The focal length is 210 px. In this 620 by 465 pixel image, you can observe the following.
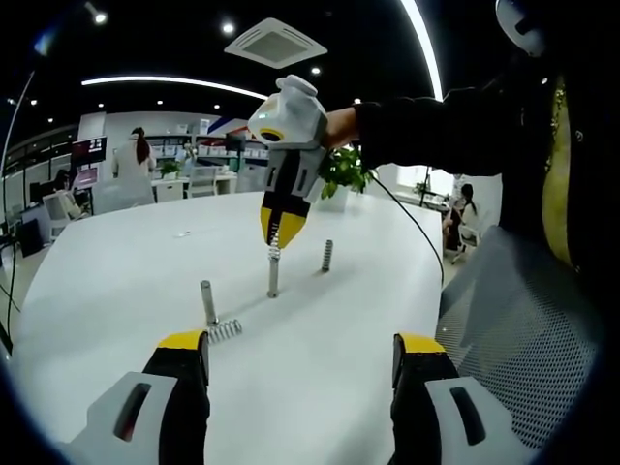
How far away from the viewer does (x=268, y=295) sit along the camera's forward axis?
11.27 inches

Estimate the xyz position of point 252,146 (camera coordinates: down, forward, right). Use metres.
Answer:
(-2.848, 5.572, -1.594)

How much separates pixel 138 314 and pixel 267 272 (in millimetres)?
228

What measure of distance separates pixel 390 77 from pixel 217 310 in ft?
14.049

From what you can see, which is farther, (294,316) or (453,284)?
(453,284)

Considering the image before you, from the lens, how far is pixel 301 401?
138mm

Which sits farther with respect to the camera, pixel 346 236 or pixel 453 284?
pixel 346 236

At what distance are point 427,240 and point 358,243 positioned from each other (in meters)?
0.323

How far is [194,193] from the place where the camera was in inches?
108.72

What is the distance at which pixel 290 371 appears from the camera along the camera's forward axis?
170mm

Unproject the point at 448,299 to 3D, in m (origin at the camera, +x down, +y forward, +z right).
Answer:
(0.112, 0.314, 0.274)

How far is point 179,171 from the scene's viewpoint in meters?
2.955

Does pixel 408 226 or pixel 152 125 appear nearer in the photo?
pixel 408 226

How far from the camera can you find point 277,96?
18.0 cm

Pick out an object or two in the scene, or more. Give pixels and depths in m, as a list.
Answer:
- loose spring (225, 330): 0.208 m

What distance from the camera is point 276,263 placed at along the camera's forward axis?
0.880 ft

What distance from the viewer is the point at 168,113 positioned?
3781 millimetres

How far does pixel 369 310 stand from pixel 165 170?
3.725 m
